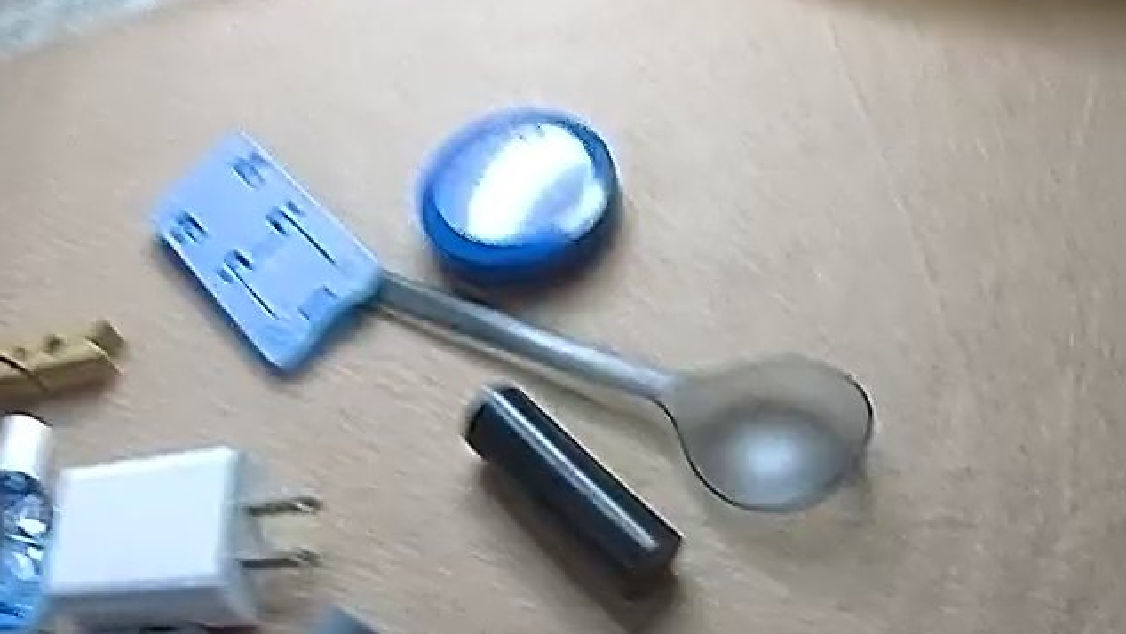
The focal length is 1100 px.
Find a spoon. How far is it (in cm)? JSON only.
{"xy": [681, 393], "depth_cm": 23.7}
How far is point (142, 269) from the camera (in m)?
0.280
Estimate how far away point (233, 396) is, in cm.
25.4
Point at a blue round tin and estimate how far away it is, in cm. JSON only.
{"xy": [524, 201], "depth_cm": 25.7}
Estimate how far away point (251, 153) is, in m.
0.281
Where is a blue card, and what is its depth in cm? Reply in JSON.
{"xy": [263, 251], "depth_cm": 26.6}
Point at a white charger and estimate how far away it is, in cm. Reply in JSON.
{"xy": [157, 544], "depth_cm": 20.9}
